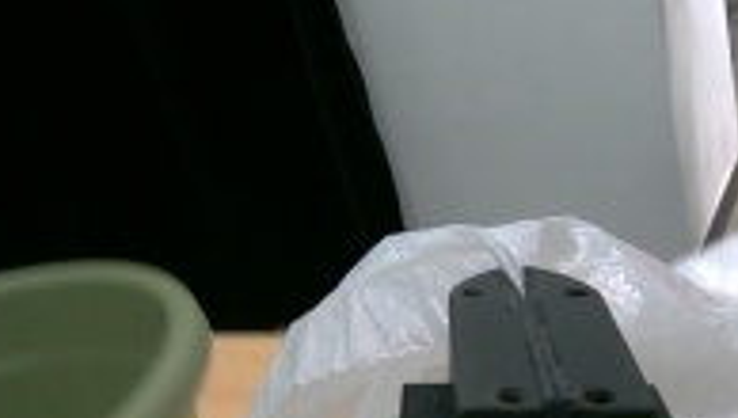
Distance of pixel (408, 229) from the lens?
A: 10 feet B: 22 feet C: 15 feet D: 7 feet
D
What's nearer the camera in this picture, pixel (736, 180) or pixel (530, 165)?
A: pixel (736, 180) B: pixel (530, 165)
B
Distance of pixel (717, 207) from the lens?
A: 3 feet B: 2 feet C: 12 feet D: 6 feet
D
